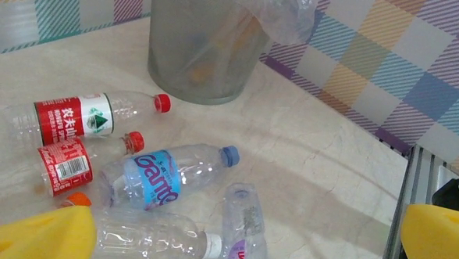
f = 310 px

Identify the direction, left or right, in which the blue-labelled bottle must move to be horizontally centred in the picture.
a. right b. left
a.
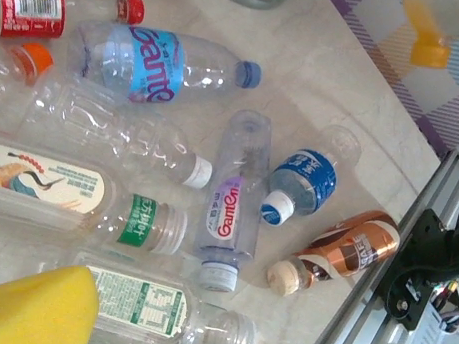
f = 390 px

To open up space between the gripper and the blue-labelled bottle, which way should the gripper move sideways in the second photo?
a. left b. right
a.
